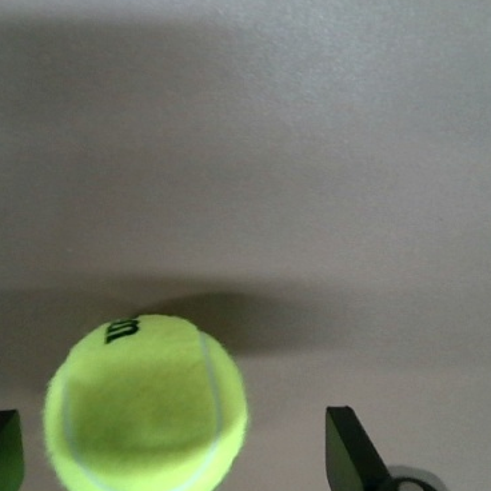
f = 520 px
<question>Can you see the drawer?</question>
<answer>no</answer>
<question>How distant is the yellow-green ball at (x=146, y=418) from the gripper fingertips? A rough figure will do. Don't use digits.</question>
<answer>fourteen millimetres</answer>
